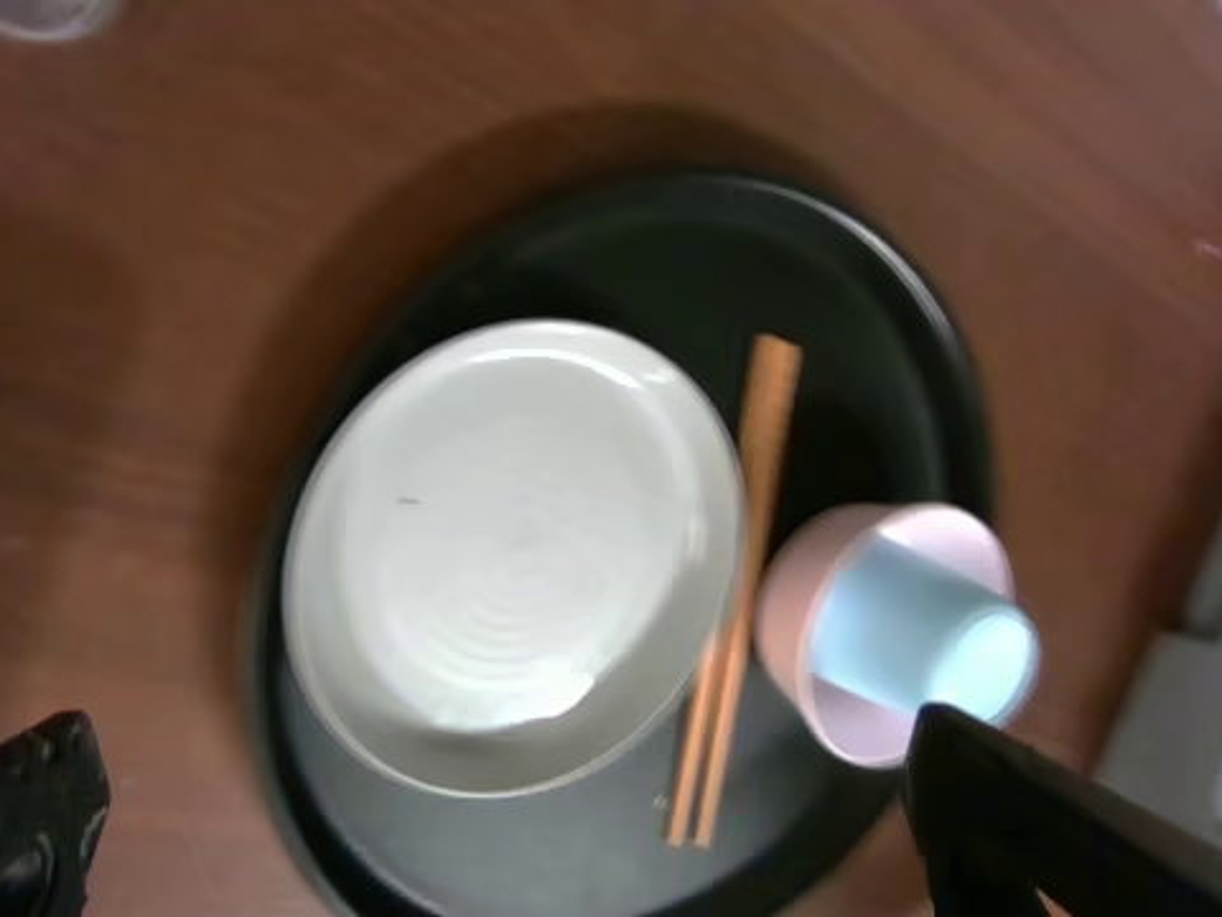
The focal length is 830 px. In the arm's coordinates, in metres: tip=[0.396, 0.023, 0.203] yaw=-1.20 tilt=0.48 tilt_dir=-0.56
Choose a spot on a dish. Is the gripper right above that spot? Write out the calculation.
Dish: at (510, 551)
Where the gripper would land: (272, 454)
Gap right in the picture ≈ 0.089 m
Gap up in the picture ≈ -0.043 m
Picture right, in the arm's axes = (cos(yaw), sin(yaw)) = (cos(-1.20), sin(-1.20)) = (0.362, -0.932)
Picture up, in the arm's axes = (-sin(yaw), cos(yaw)) = (0.932, 0.362)
Move = gap right * picture right + gap up * picture up = 0.089 * (0.362, -0.932) + (-0.043) * (0.932, 0.362) = (-0.008, -0.099) m
Goal = tip + move = (0.396, 0.023) + (-0.008, -0.099) = (0.388, -0.076) m
Length of the move = sqrt((-0.008)^2 + (-0.099)^2) = 0.099 m
Lined up (within 0.02 m)? 0.099 >= 0.02, so no
